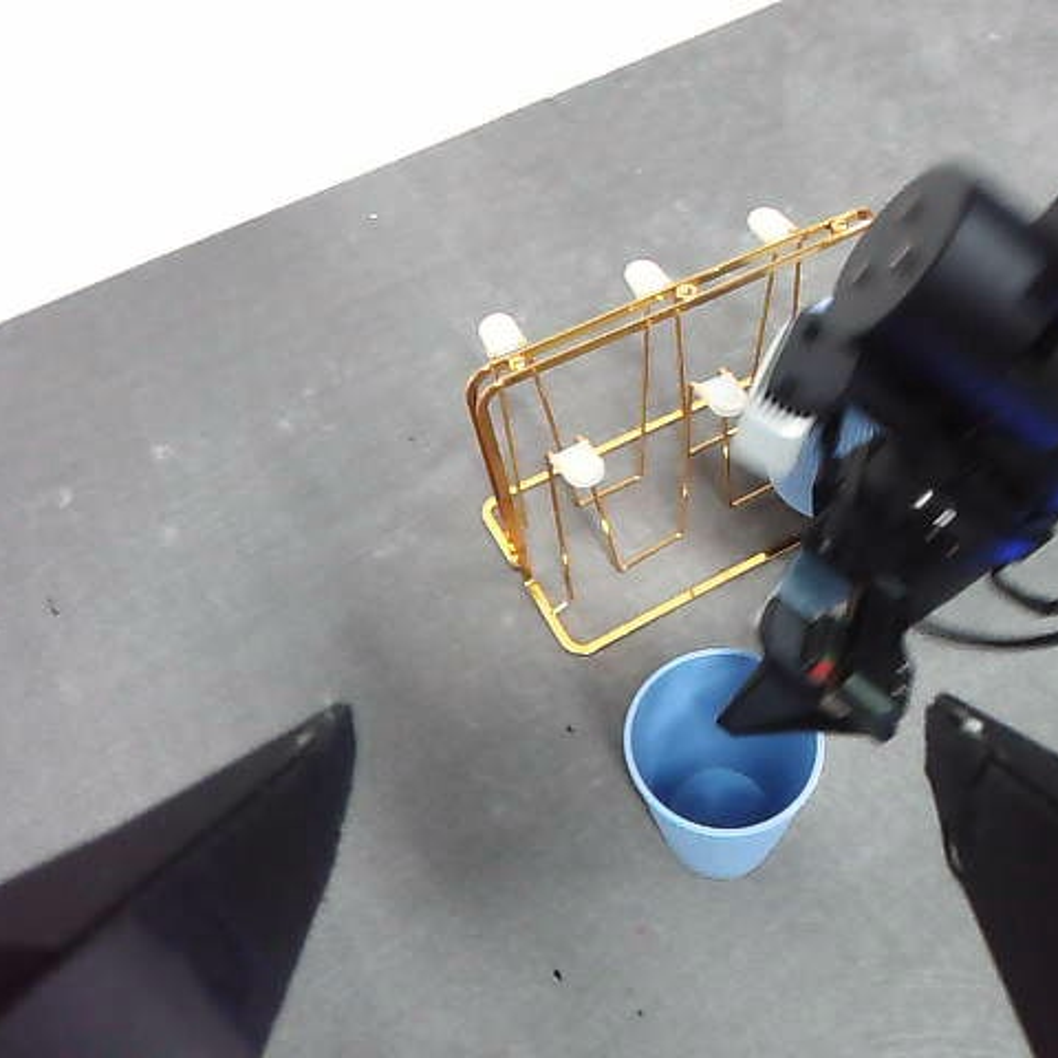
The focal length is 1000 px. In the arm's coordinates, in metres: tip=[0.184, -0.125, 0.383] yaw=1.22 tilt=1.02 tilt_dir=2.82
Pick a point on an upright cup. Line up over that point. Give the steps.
Upright cup: pixel (726, 765)
Spot straight below the gripper: below the image
Error right in the image ≈ 0.023 m
Error up in the image ≈ 0.161 m
Image right, in the arm's axes = (cos(yaw), sin(yaw)) = (cos(1.22), sin(1.22)) = (0.344, 0.939)
Image up, in the arm's axes = (-sin(yaw), cos(yaw)) = (-0.939, 0.344)
Move = error right × image right + error up × image up = 0.023 × (0.344, 0.939) + 0.161 × (-0.939, 0.344) = (-0.143, 0.077) m
Goal = tip + move = (0.184, -0.125) + (-0.143, 0.077) = (0.041, -0.048) m
Distance to move = √((-0.143)² + 0.077²) = 0.162 m
Lined up before the move (within 0.02 m)? 0.162 ≥ 0.02, so no
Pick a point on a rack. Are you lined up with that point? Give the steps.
Rack: pixel (574, 463)
Spot straight below the gripper: below the image
Error right in the image ≈ -0.043 m
Error up in the image ≈ 0.245 m
Image right, in the arm's axes = (cos(yaw), sin(yaw)) = (cos(1.22), sin(1.22)) = (0.344, 0.939)
Image up, in the arm's axes = (-sin(yaw), cos(yaw)) = (-0.939, 0.344)
Move = error right × image right + error up × image up = -0.043 × (0.344, 0.939) + 0.245 × (-0.939, 0.344) = (-0.245, 0.044) m
Goal = tip + move = (0.184, -0.125) + (-0.245, 0.044) = (-0.061, -0.081) m
Distance to move = √((-0.245)² + 0.044²) = 0.249 m
Lined up (within 0.02 m)? 0.249 ≥ 0.02, so no
